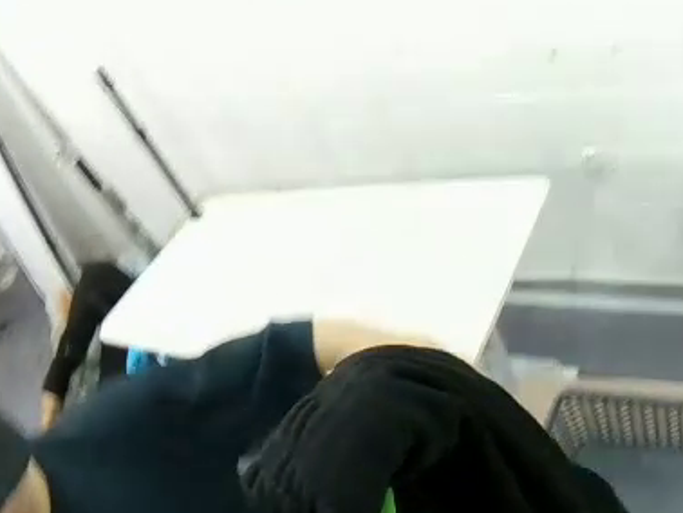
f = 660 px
point (282, 300) behind point (589, 396) (depth)	69 cm.
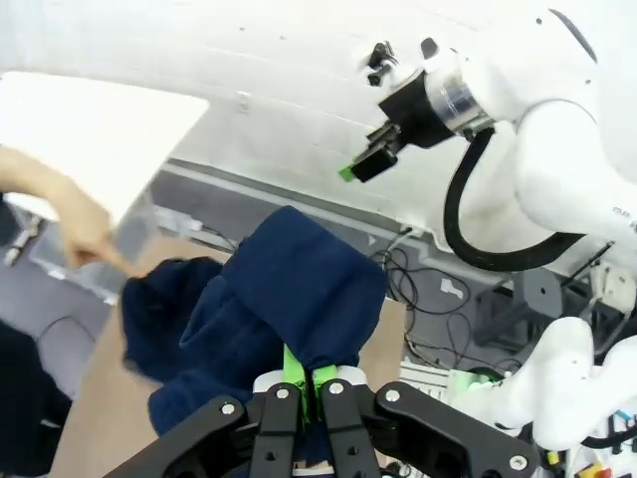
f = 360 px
point (289, 146) behind point (398, 346) (depth)	103 cm.
